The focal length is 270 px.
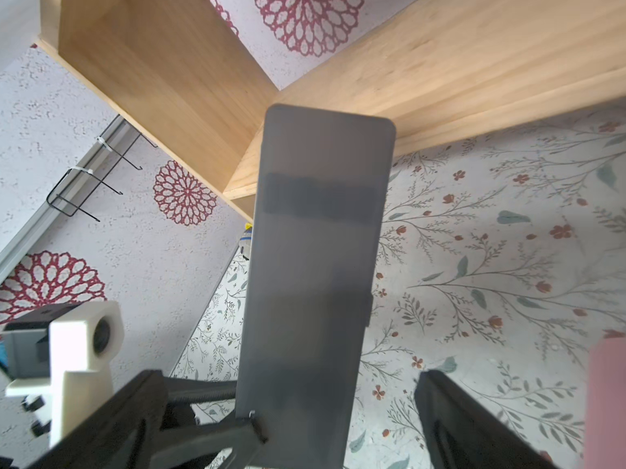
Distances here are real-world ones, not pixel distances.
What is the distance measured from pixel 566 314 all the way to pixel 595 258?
5.8cm

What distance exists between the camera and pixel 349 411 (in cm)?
17.0

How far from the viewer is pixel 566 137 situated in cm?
35.3

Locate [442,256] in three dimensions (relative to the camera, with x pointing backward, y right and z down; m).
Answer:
(-0.365, 0.164, 0.025)

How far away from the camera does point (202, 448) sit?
0.155 m

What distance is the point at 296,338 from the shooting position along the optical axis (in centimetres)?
16.0

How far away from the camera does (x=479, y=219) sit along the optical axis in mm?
362

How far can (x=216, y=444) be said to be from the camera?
6.17 inches

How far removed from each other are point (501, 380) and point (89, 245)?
0.730 metres

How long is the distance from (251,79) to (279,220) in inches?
13.35

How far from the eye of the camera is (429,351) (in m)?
0.315

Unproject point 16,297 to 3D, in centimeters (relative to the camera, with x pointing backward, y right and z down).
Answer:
(-47.8, -57.3, 11.4)

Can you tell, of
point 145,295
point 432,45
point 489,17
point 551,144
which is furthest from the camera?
point 145,295

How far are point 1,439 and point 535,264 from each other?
0.893 meters

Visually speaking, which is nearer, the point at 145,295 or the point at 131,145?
the point at 131,145

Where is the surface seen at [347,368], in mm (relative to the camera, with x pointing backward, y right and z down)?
(-164, 20, 74)

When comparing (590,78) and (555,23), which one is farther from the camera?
(555,23)

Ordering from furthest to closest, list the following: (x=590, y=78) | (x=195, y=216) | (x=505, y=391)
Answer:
(x=195, y=216)
(x=505, y=391)
(x=590, y=78)

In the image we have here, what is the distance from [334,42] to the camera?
20.37 inches

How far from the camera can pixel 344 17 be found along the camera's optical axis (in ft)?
1.568

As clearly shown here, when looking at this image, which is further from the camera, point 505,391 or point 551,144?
point 551,144

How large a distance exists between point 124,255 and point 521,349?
0.722 metres

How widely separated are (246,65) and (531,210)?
410 millimetres
